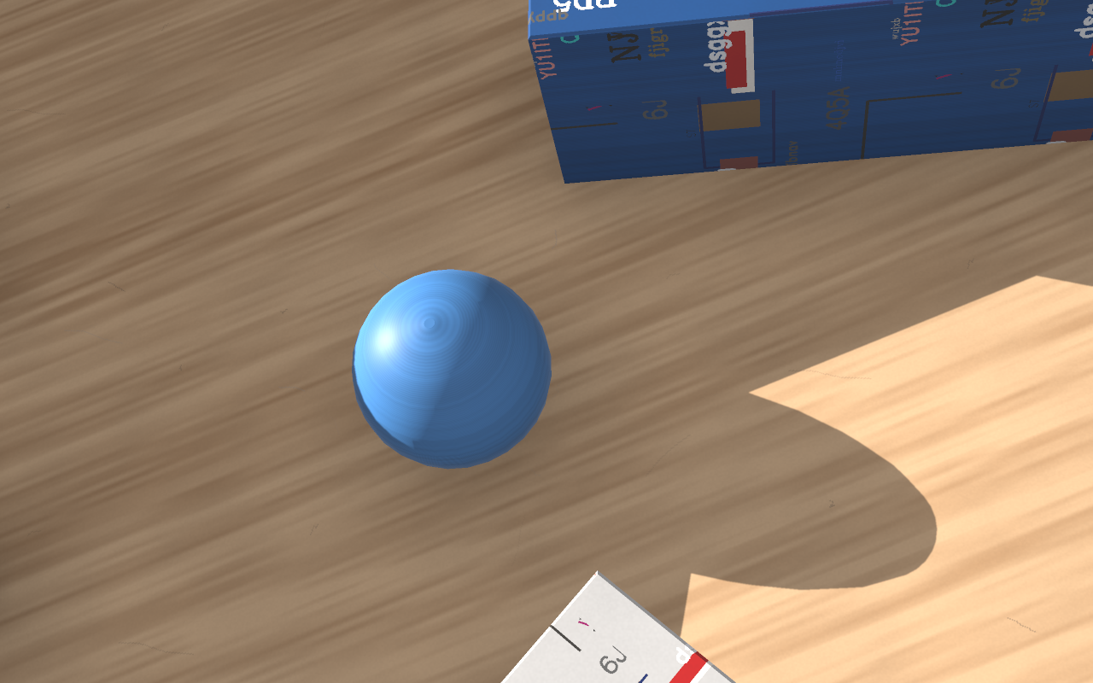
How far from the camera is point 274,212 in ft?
1.488

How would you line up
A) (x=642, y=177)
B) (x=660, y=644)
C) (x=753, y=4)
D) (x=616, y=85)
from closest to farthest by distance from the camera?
1. (x=660, y=644)
2. (x=753, y=4)
3. (x=616, y=85)
4. (x=642, y=177)

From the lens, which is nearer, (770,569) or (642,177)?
(770,569)

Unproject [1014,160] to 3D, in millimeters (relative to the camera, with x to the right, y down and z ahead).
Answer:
(146, -57, 419)

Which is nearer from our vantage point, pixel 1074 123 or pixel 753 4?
pixel 753 4

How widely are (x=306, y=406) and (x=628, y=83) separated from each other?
14.0cm

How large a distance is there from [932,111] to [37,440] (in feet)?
0.972

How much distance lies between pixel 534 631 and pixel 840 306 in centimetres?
13.3

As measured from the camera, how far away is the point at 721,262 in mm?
419

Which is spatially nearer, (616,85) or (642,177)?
(616,85)

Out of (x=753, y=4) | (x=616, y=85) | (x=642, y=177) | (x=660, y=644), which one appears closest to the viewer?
(x=660, y=644)

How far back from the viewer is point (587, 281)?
423 millimetres

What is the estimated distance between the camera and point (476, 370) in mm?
357

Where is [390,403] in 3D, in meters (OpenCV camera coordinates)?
(-0.042, 0.017, 0.362)

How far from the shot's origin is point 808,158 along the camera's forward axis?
42.6 centimetres

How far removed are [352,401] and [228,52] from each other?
154 millimetres

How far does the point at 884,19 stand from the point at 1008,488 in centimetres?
13.4

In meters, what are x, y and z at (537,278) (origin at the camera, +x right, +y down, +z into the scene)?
(-0.003, -0.020, 0.426)

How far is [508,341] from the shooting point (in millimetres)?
362

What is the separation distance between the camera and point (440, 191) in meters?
0.447

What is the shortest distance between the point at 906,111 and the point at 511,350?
0.144 metres

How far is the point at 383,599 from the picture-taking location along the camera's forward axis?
386mm

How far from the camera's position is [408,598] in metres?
0.385
